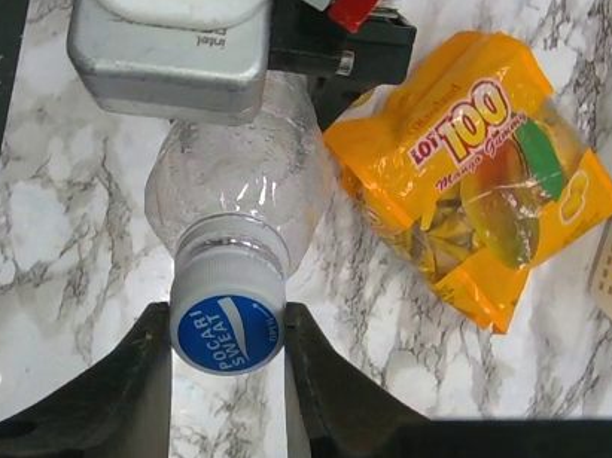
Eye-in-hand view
Query: Would the white cap at pixel column 227, row 302 need a longer hook than the snack pouch to pull it in to the camera?
A) no
B) yes
Result: A)
Query: If a robot misplaced the snack pouch onto the bottle at pixel column 237, row 195's location, which direction in the image fixes it, left or right?
A) left
B) right
Result: B)
Query: If the camera image were flipped horizontally, on which side of the snack pouch would the bottle at pixel column 237, row 195 appear, left or right?
A) left
B) right
Result: B)
Query: If this were one lens of a stereo pair, which would show the larger disparity between left and right images: the snack pouch or the white cap at pixel column 227, row 302?
A) the snack pouch
B) the white cap
Result: B)
